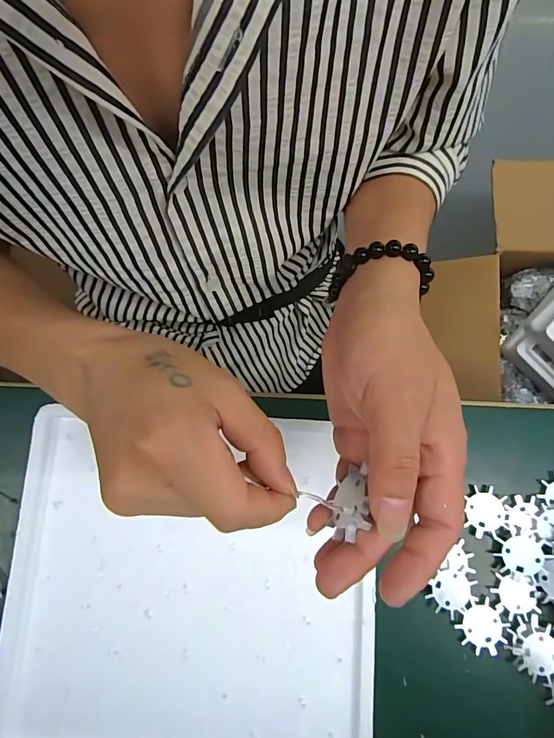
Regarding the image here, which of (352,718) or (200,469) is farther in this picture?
(352,718)

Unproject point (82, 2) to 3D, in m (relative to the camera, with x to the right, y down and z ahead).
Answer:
(-0.080, -0.151, 0.174)

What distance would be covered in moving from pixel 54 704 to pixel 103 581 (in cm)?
8.7

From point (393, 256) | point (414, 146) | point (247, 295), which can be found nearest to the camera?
point (393, 256)

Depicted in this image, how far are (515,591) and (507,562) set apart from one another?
23 mm

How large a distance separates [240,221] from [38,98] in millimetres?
138

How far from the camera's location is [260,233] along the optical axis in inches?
12.43

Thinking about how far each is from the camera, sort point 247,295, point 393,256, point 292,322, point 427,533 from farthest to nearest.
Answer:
point 292,322 → point 247,295 → point 393,256 → point 427,533

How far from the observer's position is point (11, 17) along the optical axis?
16.3 centimetres

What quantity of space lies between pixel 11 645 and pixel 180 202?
1.116 ft

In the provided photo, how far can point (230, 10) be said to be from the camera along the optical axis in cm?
17.1

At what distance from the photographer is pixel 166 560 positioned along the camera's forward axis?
1.041 feet

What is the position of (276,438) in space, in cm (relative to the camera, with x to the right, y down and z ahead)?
(0.0, 3.4, 20.0)

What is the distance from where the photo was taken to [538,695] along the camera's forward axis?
30.9 centimetres

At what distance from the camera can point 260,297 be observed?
1.264 feet

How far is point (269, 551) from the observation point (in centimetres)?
32.0

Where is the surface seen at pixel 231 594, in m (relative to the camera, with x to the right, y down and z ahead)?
(-0.035, 0.172, 0.314)

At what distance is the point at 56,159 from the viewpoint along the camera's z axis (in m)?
0.226

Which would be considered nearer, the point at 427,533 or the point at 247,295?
the point at 427,533

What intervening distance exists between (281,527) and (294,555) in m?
0.023

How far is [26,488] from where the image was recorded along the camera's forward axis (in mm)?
321

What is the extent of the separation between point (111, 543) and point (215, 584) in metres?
0.088
